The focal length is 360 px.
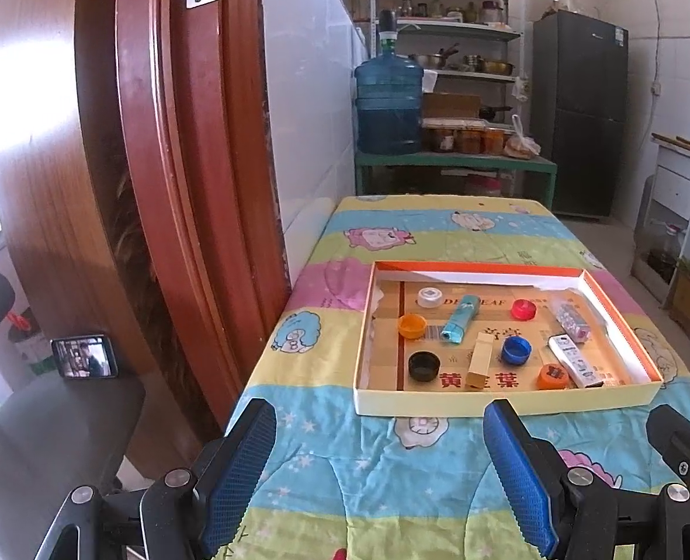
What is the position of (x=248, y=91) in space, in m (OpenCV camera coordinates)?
(-0.105, -0.198, 0.334)

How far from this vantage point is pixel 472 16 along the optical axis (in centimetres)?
196.2

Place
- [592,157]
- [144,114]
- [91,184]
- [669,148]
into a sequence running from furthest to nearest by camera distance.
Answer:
[592,157] > [669,148] > [91,184] > [144,114]

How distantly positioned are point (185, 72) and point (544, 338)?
1.549 feet

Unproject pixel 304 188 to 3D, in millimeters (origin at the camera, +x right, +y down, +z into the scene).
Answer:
(-68, -149, 574)

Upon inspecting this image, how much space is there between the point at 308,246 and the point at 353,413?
1.139 ft

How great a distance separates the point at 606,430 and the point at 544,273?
0.250m

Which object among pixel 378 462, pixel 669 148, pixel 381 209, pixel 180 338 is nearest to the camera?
pixel 378 462

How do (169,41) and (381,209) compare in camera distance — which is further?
(381,209)

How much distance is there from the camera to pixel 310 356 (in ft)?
1.201

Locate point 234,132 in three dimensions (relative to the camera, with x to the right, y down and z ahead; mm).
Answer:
(-111, -146, 325)

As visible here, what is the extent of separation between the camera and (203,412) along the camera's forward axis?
0.578 metres

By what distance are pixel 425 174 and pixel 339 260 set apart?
167.6cm

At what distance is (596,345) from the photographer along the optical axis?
33.3cm

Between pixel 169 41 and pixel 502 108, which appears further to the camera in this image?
pixel 502 108

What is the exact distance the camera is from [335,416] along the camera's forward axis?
295 mm

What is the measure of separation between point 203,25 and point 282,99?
179 mm

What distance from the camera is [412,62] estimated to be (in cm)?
117.8

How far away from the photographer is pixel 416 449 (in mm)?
257

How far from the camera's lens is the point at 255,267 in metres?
0.397

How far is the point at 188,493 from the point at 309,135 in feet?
1.999

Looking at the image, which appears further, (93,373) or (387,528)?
(93,373)

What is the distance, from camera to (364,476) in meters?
0.241
